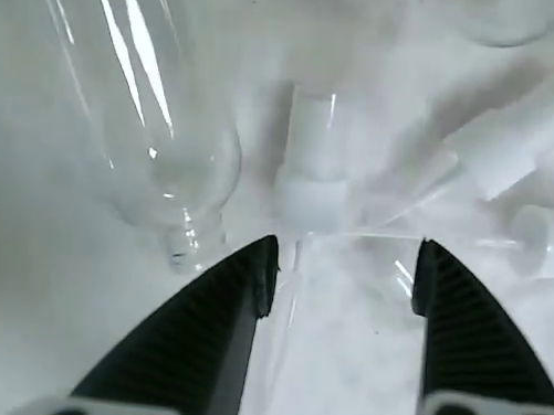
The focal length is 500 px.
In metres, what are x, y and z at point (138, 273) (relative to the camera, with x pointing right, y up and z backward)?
(-0.052, -0.025, -0.192)

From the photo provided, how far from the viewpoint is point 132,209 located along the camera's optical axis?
0.182 m

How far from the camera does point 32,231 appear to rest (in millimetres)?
188

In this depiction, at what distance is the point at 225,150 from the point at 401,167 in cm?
6.1

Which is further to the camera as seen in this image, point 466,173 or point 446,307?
point 466,173

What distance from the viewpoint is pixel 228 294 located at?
11.7 cm

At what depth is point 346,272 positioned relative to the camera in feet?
0.606

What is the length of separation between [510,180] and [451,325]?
0.071 m

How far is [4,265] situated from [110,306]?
1.60 inches

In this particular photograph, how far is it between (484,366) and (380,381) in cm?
12.3

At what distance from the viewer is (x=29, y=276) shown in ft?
0.641

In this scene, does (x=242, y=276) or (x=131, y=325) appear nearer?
(x=242, y=276)

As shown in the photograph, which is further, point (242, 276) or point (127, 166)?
point (127, 166)

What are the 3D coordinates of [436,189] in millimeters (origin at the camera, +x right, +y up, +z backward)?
(55, 6, -168)

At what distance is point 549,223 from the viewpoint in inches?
6.41

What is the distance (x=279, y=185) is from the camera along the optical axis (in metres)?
0.173

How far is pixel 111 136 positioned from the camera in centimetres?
17.2
